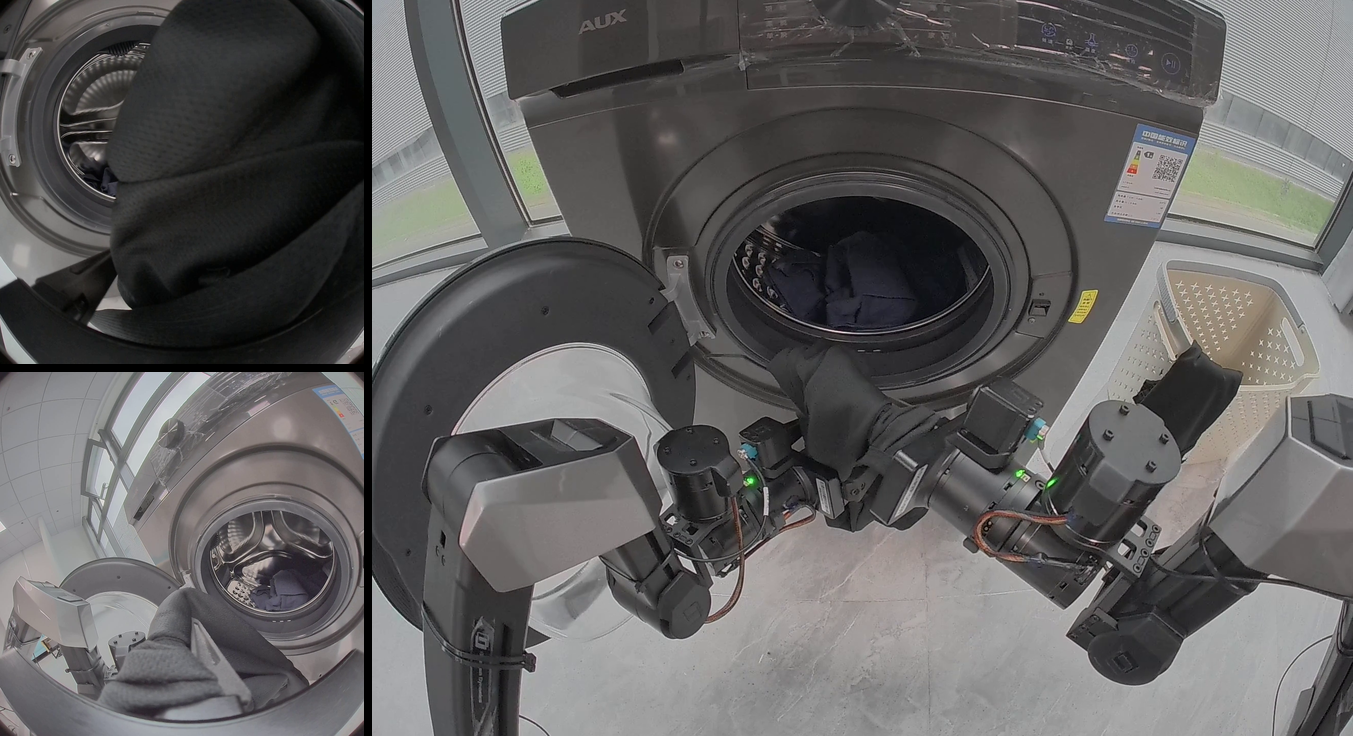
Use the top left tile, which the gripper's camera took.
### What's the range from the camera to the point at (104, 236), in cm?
16.6 centimetres

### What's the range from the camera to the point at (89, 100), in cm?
27.2 centimetres

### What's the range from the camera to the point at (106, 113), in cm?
30.5 centimetres

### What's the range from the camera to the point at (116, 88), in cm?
29.4 centimetres

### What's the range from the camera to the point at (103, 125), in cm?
32.0 centimetres

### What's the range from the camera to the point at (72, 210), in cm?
12.4 centimetres

